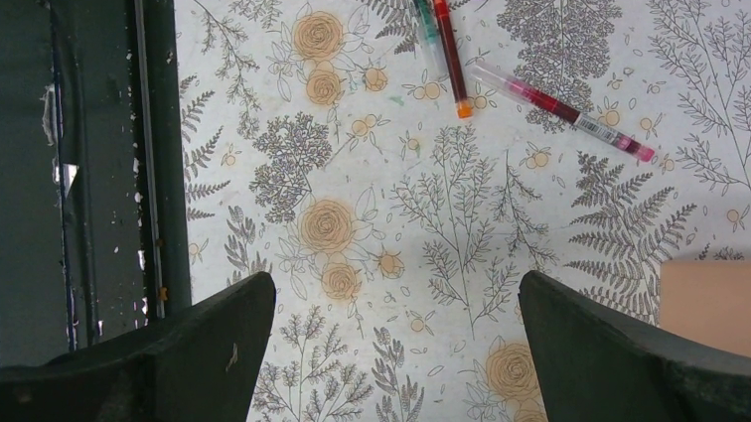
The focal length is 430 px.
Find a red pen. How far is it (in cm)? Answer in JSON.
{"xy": [513, 86], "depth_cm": 30.8}
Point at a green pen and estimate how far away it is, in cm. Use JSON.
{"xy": [427, 35], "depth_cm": 31.6}
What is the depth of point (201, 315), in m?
0.102
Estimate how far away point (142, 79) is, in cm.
33.8
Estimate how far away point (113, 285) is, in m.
0.326
